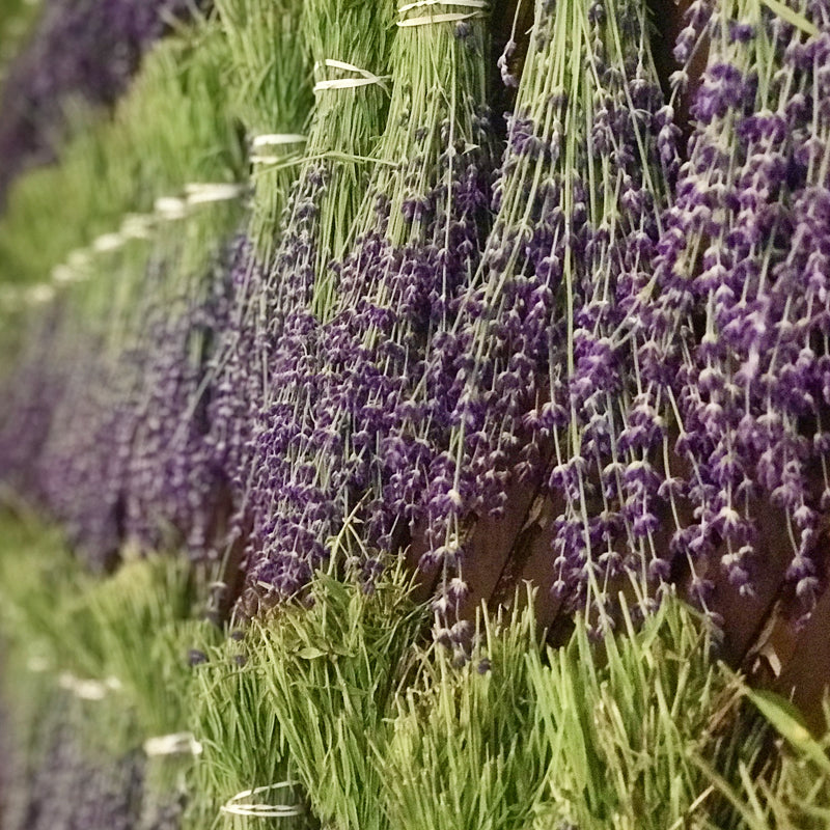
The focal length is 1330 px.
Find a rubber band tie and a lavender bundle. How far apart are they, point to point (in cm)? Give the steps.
Rubber band tie: pixel (261, 807), depth: about 72.2 cm
Lavender bundle: pixel (146, 310), depth: about 92.9 cm
Gap across the image: about 30.4 cm
Depth gap = 92.9 - 72.2 = 20.7 cm
Total distance = sqrt(gap across the image^2 + depth gap^2) = sqrt(30.4^2 + 20.7^2) = 36.8 cm
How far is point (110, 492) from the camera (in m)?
0.954
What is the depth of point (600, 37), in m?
0.637
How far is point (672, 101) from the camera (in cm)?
62.9
